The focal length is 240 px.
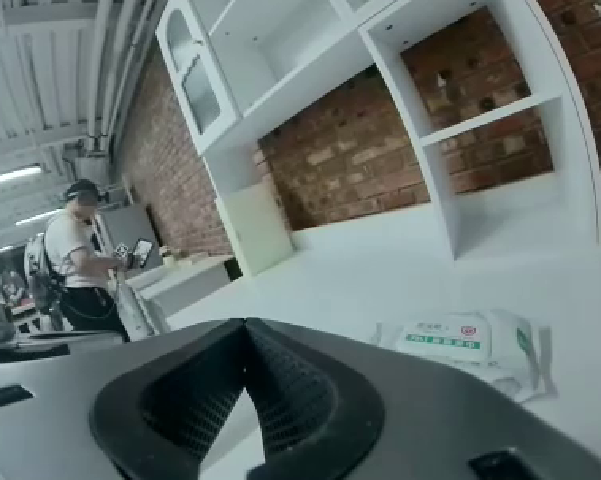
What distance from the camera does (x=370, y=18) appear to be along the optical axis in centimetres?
33.5

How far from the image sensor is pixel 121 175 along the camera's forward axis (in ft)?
8.925

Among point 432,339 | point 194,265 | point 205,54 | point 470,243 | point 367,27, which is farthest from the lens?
point 194,265

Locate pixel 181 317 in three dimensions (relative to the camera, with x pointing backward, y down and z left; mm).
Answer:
(-681, 252, 357)

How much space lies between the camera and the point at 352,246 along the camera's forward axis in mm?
818

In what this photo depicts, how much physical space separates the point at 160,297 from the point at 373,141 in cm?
122.9

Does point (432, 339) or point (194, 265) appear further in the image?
point (194, 265)

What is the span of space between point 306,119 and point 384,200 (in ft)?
1.329

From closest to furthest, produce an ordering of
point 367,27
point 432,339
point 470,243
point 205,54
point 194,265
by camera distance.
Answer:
1. point 432,339
2. point 367,27
3. point 470,243
4. point 205,54
5. point 194,265

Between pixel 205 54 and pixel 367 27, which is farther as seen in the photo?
pixel 205 54

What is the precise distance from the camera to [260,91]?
0.693m

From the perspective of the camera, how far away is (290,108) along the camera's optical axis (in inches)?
27.69

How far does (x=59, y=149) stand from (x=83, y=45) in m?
1.796

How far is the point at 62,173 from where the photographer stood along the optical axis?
7.996ft

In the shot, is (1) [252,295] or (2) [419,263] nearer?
(2) [419,263]

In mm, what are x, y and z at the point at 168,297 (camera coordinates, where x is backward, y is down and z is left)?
(-1173, 330, 694)

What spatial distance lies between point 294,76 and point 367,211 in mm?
524

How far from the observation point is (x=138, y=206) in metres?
2.217

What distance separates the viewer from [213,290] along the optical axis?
1358mm

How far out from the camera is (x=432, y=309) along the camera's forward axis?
373mm

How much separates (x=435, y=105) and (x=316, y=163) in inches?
17.93

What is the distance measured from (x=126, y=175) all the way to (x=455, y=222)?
340.0 centimetres

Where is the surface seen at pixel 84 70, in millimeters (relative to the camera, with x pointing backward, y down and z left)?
(-1307, -1535, 1956)
